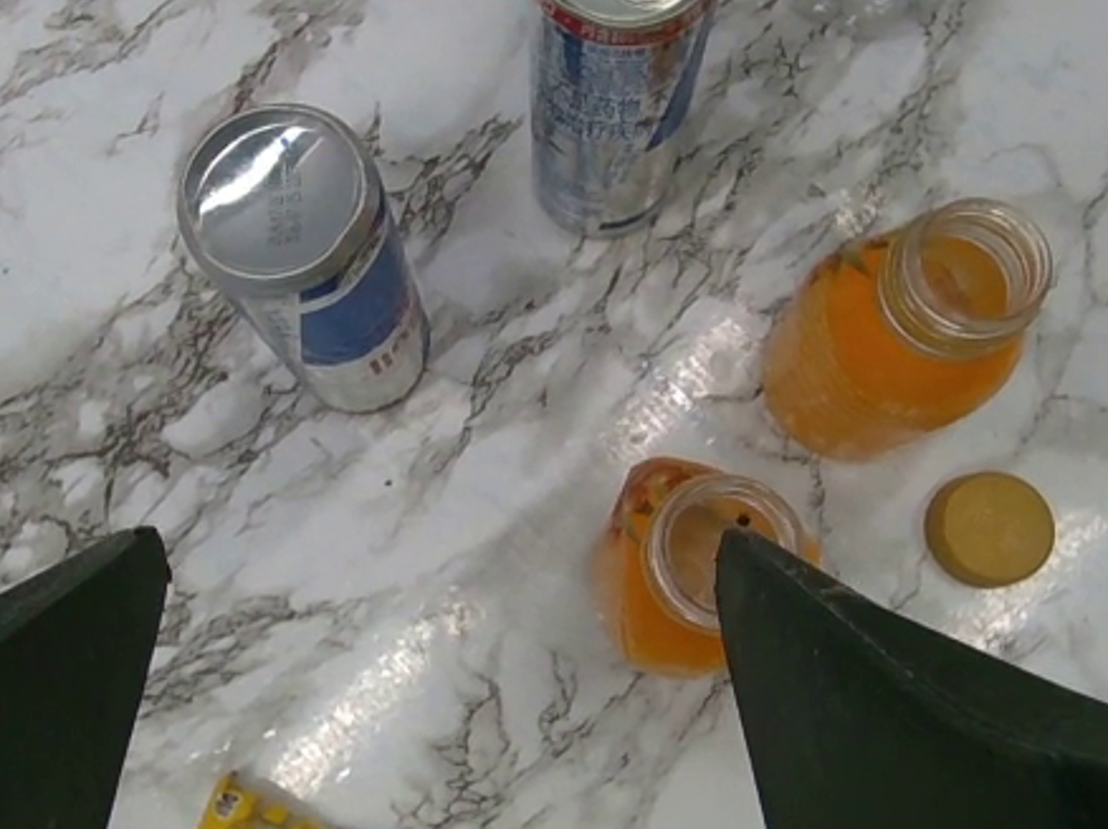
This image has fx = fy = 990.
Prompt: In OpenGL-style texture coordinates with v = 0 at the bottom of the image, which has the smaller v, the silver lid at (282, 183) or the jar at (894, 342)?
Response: the jar

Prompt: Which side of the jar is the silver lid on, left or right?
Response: left

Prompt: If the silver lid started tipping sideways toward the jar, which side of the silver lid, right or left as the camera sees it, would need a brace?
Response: right

